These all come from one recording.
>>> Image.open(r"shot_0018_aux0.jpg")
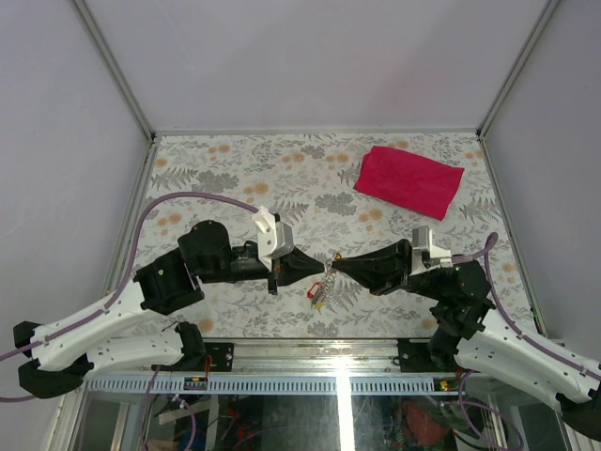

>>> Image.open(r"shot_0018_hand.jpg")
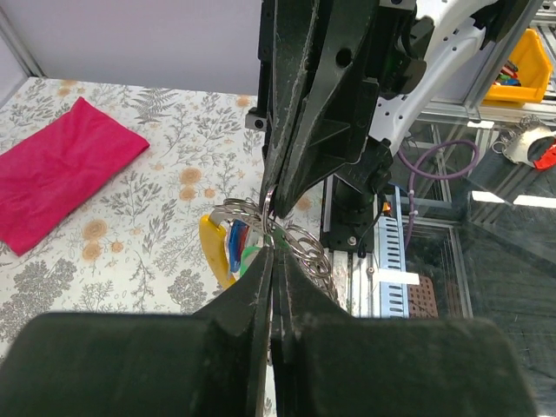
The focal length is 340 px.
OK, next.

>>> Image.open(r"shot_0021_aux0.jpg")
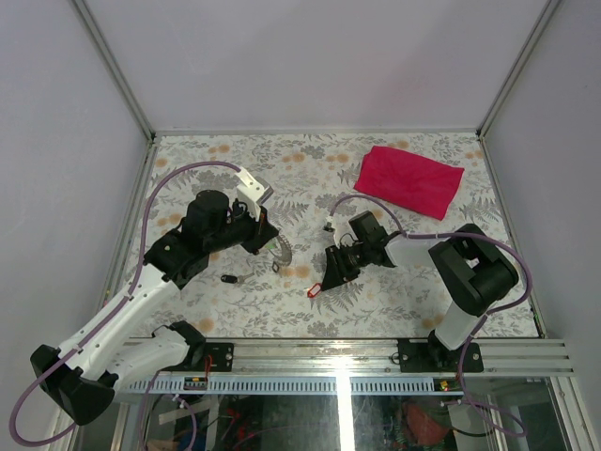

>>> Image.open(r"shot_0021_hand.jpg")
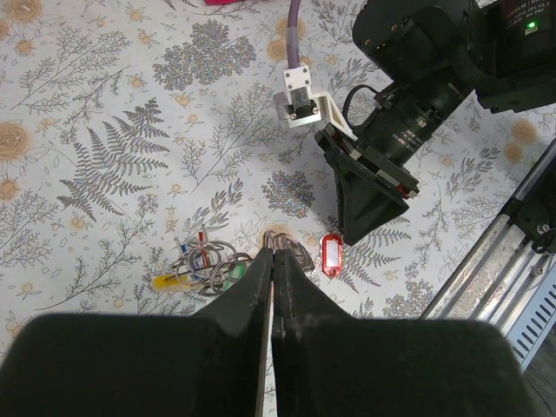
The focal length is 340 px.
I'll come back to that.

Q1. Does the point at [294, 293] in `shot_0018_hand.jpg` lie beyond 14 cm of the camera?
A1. No.

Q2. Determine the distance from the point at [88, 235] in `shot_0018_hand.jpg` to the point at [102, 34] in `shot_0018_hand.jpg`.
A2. That's roughly 46.8 cm.

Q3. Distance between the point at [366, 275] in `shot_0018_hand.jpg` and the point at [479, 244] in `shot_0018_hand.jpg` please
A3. It comes to 20.0 cm.

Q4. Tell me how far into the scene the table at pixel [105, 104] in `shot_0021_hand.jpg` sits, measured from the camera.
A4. Depth: 39.0 cm.

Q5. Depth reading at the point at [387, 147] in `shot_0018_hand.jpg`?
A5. About 44.7 cm.

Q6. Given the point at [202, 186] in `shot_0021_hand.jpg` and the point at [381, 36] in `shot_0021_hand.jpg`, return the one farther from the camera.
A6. That would be the point at [202, 186] in `shot_0021_hand.jpg`.

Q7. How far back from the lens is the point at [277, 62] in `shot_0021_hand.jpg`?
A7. Estimated at 43.6 cm.

